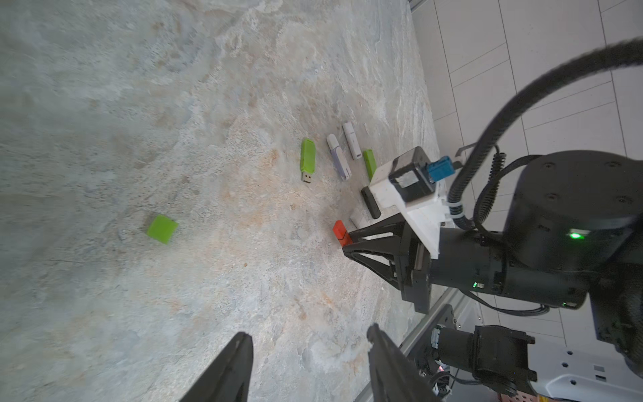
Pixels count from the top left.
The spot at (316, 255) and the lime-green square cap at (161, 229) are 6.7 inches apart.
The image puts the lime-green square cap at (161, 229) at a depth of 7.0 inches.
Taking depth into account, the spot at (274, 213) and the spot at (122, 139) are 5.6 inches apart.
